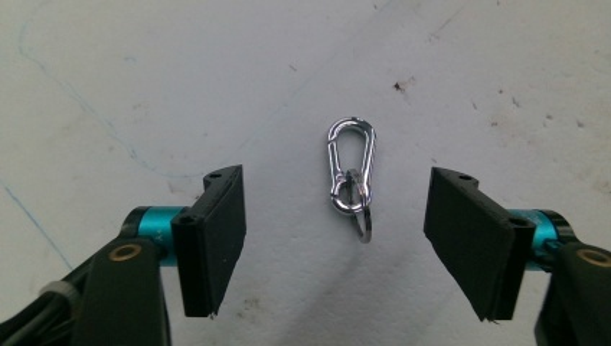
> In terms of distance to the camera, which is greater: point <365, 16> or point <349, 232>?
Point <365, 16>.
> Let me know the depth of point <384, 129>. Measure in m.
0.156 meters.
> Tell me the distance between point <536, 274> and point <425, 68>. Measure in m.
0.110 meters.
